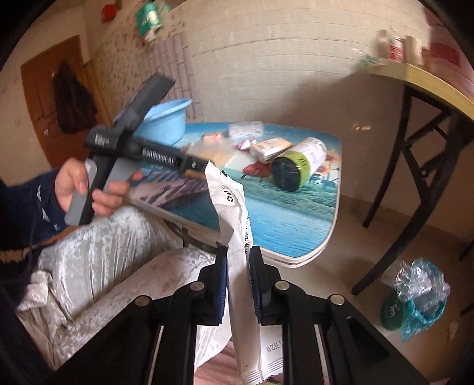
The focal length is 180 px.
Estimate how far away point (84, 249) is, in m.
0.223
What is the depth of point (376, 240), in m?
0.713
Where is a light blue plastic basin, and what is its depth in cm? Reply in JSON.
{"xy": [163, 125], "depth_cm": 34.3}
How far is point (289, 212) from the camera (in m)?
0.201
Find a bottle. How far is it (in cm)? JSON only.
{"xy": [292, 167], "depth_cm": 20.4}
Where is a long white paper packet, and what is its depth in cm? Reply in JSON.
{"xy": [257, 345], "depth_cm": 7.5}
